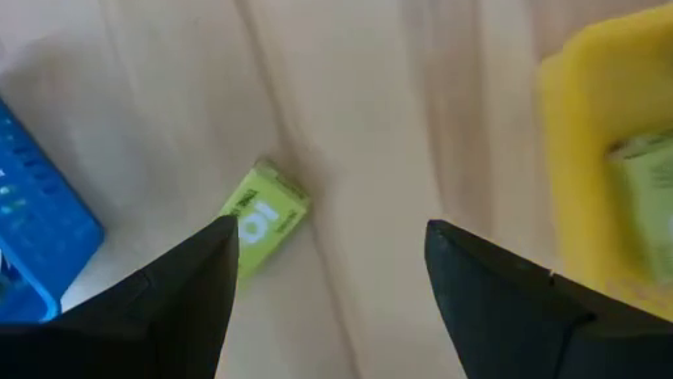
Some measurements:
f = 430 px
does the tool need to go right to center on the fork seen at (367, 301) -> Not visible
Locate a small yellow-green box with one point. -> (664, 206)
